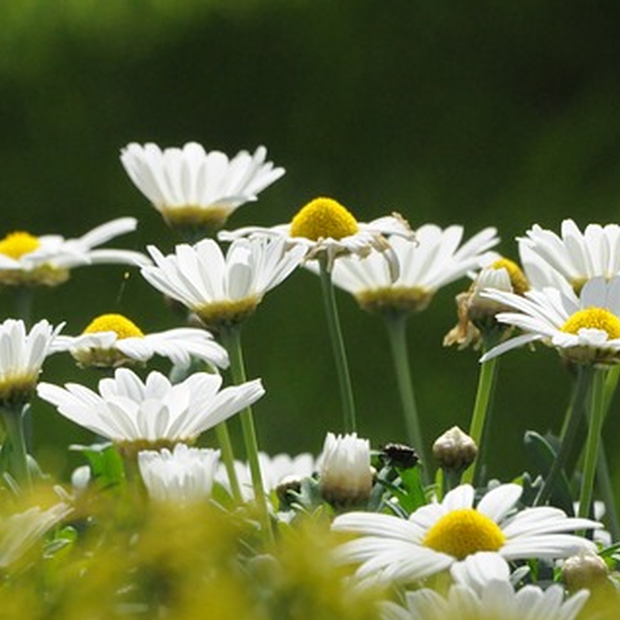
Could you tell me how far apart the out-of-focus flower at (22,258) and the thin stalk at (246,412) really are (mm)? about 74 mm
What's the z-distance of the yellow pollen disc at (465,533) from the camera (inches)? about 17.1 in
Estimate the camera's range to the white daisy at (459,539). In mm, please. about 434 mm
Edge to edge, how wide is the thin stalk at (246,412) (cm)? about 0.2 cm
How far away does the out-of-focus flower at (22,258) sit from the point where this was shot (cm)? about 55.2 cm
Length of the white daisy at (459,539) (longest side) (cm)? about 4.0 cm
